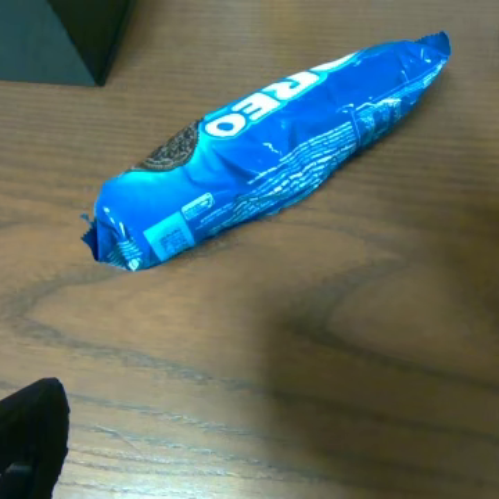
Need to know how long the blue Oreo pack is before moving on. About 17.0 cm.
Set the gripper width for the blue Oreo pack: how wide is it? About 5.2 cm.
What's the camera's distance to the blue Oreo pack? About 19.4 cm.
